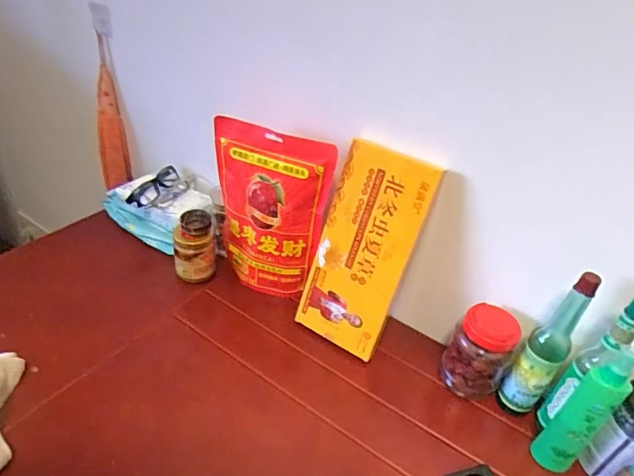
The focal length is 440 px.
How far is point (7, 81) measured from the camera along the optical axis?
1179mm

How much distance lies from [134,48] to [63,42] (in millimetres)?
228

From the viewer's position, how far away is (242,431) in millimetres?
576

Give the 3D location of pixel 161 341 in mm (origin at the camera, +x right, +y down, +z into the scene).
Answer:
(-237, 157, 675)

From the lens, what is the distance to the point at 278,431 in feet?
1.886

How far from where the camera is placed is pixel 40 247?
83.4cm

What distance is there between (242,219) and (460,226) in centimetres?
33.7

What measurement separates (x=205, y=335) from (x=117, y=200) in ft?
1.183

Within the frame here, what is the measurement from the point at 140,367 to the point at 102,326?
0.118 m

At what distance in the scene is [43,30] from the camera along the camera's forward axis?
99.3cm

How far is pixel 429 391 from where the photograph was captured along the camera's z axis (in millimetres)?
660

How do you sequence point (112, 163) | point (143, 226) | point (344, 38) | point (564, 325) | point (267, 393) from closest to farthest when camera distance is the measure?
1. point (344, 38)
2. point (564, 325)
3. point (267, 393)
4. point (143, 226)
5. point (112, 163)

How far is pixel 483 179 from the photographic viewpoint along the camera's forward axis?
27.70 inches

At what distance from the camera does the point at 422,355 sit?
27.55 inches

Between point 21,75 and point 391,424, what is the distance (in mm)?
1215

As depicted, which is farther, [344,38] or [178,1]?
[178,1]

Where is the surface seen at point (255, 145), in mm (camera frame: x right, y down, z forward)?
(-91, -136, 656)

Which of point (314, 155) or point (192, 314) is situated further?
point (192, 314)

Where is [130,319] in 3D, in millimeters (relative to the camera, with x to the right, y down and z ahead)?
(-301, 132, 720)

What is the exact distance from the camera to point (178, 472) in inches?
21.63

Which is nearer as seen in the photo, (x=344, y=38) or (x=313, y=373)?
(x=344, y=38)

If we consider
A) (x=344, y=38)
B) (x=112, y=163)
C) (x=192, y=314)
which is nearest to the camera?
(x=344, y=38)

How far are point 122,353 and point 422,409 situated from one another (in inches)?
17.65
